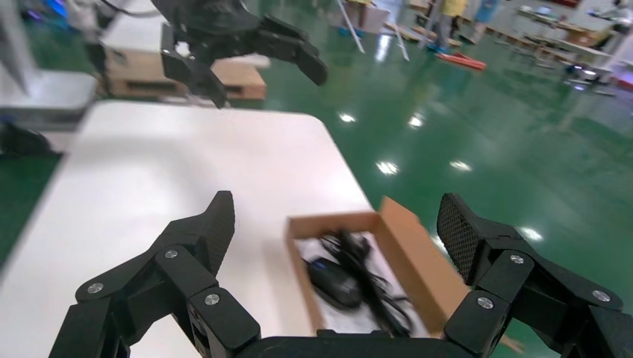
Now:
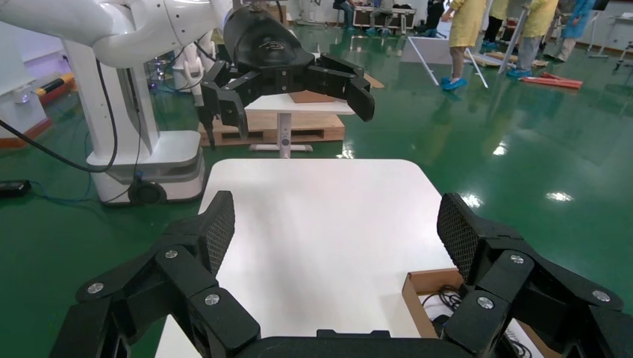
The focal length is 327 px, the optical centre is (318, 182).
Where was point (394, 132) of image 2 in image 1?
[317, 95]
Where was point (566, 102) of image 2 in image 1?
[473, 81]
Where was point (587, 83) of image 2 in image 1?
[490, 65]
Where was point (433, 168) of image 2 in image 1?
[351, 133]
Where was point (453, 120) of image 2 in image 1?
[374, 88]
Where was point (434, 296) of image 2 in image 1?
[314, 240]
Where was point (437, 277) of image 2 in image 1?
[318, 222]
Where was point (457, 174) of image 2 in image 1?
[372, 140]
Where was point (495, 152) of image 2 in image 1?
[409, 122]
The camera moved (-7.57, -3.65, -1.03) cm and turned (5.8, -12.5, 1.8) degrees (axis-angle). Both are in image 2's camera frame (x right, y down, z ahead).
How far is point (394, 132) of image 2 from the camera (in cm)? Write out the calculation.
Same point in image 1: (317, 95)
Lens distortion: small
Without the rotation = (317, 95) rotated by (-5.8, 12.5, -1.8) degrees = (386, 127)
Shift in x = 386 - 394 = -8 px, too small to triangulate
Depth by eye ≈ 289.6 cm
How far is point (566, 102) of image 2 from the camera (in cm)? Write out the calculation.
Same point in image 1: (473, 81)
Lens distortion: small
Without the rotation = (473, 81) rotated by (-5.8, 12.5, -1.8) degrees = (562, 98)
Shift in x = 562 - 566 = -4 px, too small to triangulate
Depth by eye ≈ 366.9 cm
